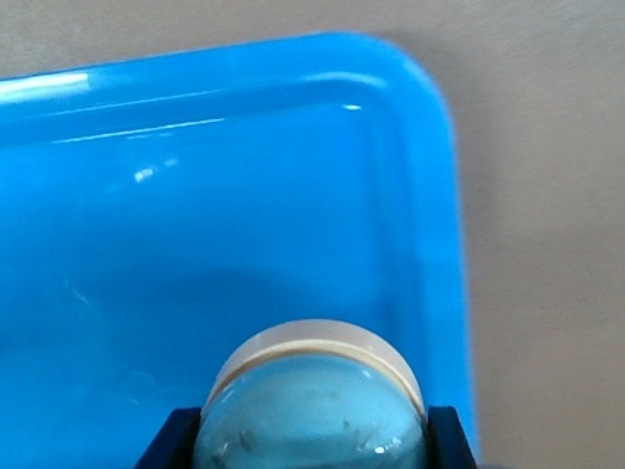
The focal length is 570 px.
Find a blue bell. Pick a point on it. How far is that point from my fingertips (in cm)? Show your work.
Where the fingertips would meet: pixel (312, 431), depth ~ 16.4 cm
Blue bell: pixel (313, 459), depth ~ 12.1 cm
Ahead = object depth - fingertip depth = 12.1 - 16.4 = -4.3 cm
Right of the fingertips ~ 0.3 cm
Down from the fingertips ~ -1.0 cm
Total distance = sqrt(ahead**2 + right**2 + down**2) = sqrt((-4.3)**2 + 0.3**2 + (-1.0)**2) = 4.4 cm
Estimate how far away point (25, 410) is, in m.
0.25
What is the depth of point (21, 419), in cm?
25.4
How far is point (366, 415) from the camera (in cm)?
12.7
